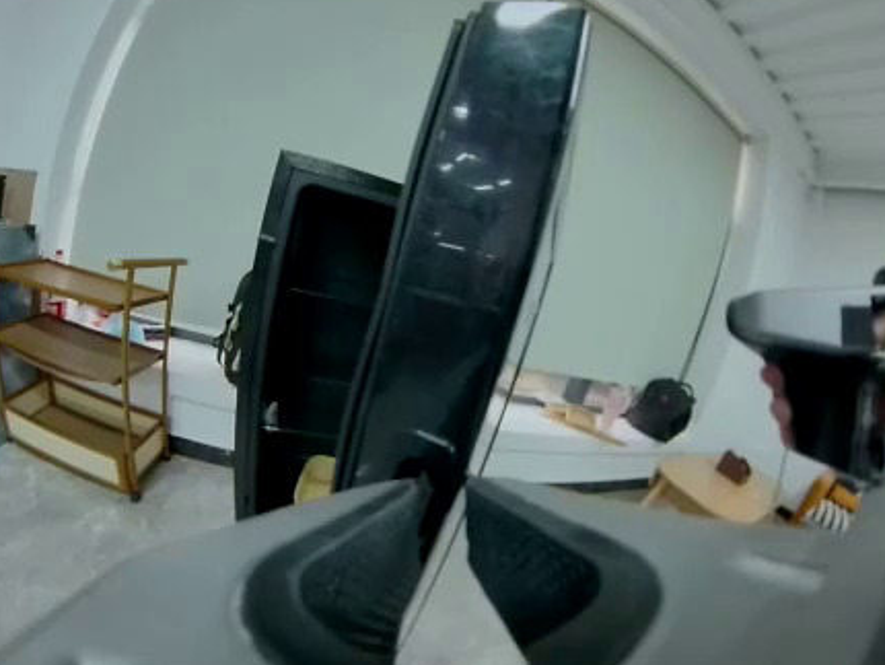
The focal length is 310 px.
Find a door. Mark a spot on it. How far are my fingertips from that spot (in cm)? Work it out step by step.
Where the fingertips would meet: pixel (448, 472), depth ≈ 11.0 cm
Door: pixel (480, 239), depth ≈ 9.3 cm
Ahead = object depth - fingertip depth = 9.3 - 11.0 = -1.7 cm
Right of the fingertips ≈ 0.8 cm
Down from the fingertips ≈ -8.1 cm
Distance = sqrt(ahead^2 + right^2 + down^2) = sqrt((-1.7)^2 + 0.8^2 + (-8.1)^2) = 8.3 cm
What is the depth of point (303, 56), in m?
0.92
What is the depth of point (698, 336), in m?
1.74
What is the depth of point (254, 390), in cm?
36.4
